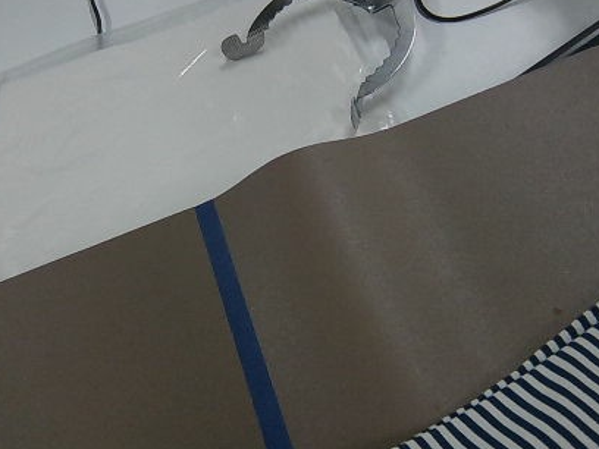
Prompt: How far into the scene is the point at column 413, row 138, counting from the camera?
1. 70.4 centimetres
2. 32.9 centimetres
3. 102.9 centimetres
4. 48.1 centimetres
Response: 2

Prompt: Would you say the point at column 112, row 88 sits under 98 centimetres away from the camera?
1. Yes
2. No
Response: 1

Prompt: How far is the point at column 521, row 272 from where the picture was taken?
1. 44.0 centimetres
2. 28.3 centimetres
Response: 2

Prompt: Camera-to-point at column 328, row 270 range?
1. 30.1 centimetres
2. 49.4 centimetres
Response: 1

Prompt: Checking: how far is the point at column 134, row 355 from my camera right now?
1. 10.2 centimetres
2. 29.9 centimetres
3. 17.5 centimetres
Response: 2

Prompt: how far away is the point at column 413, row 138 from the point at column 334, row 181
1. 4.4 centimetres
2. 3.0 centimetres
Response: 1

Prompt: Guess how far the point at column 334, row 181 is from the lens.
1. 69.0 centimetres
2. 32.3 centimetres
Response: 2

